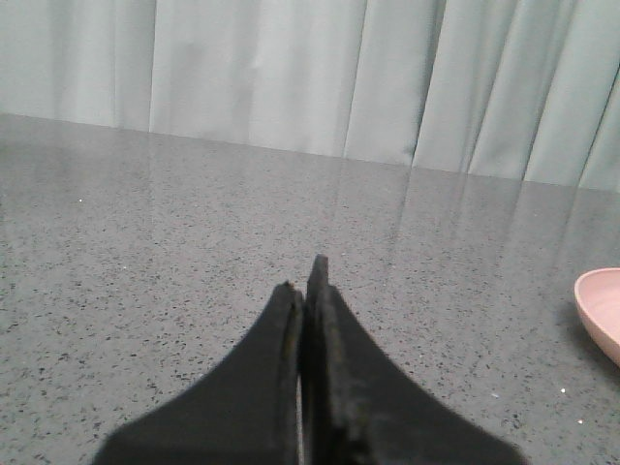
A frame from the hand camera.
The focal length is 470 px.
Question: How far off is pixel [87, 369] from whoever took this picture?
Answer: 24.5 cm.

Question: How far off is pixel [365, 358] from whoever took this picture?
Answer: 7.7 cm.

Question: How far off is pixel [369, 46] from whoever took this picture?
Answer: 72.8 cm.

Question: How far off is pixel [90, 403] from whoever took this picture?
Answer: 22.4 cm.

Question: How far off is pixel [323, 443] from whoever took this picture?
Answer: 6.9 cm.

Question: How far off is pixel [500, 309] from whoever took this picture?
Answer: 35.9 cm.

